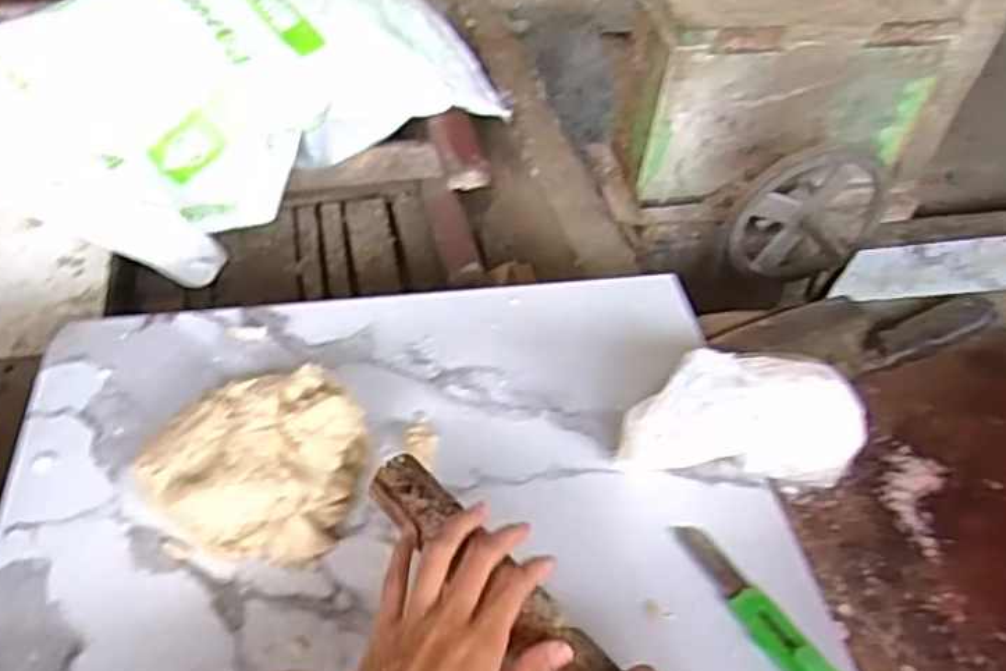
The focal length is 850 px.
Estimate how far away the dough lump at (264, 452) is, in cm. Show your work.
Edges: (132, 464), (368, 464)
True size ~ 14.6 cm
Apparent size = 368 - 132 = 236 px
Depth = focal length * true size / apparent size = 850 * 14.6 / 236 = 52.6 cm
